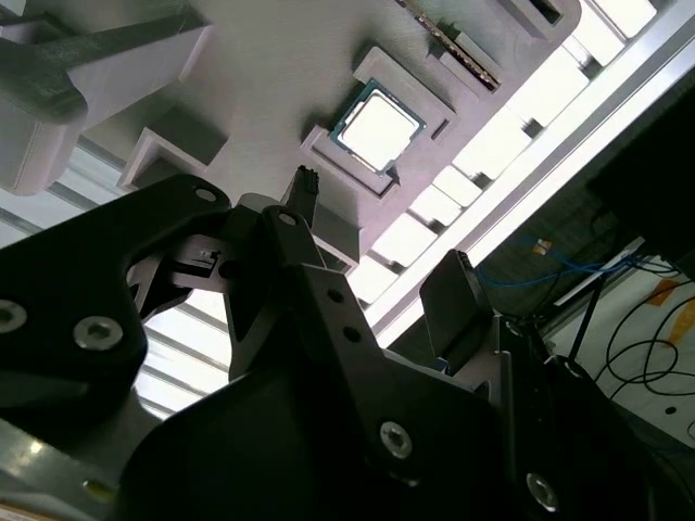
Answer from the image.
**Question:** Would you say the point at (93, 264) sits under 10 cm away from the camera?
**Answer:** Yes

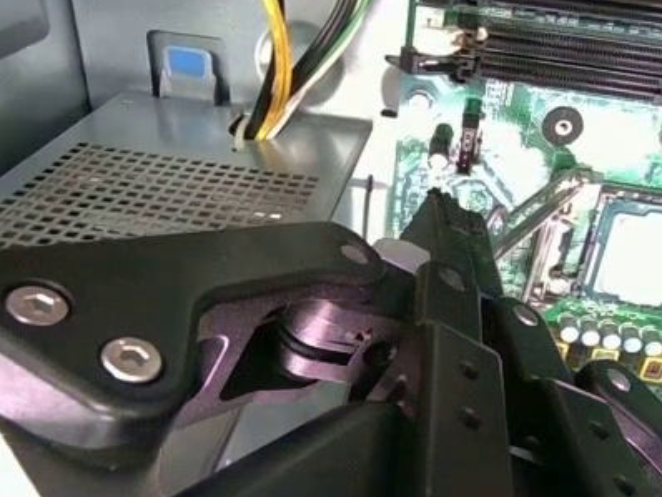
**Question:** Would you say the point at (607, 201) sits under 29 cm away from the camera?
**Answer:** Yes

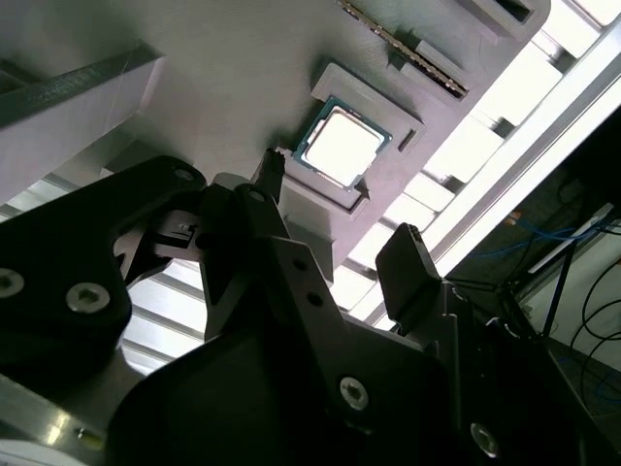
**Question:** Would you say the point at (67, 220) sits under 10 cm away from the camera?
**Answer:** Yes

